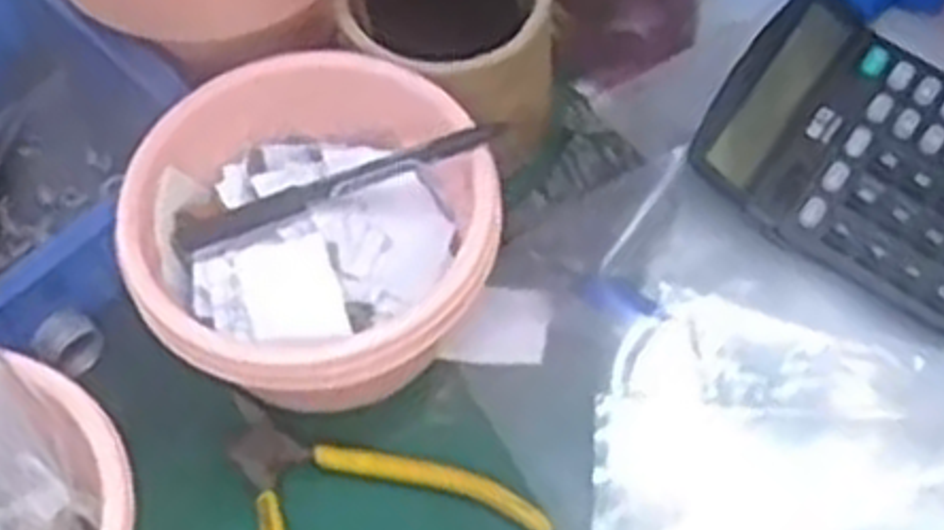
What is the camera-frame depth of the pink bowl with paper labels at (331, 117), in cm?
63.9
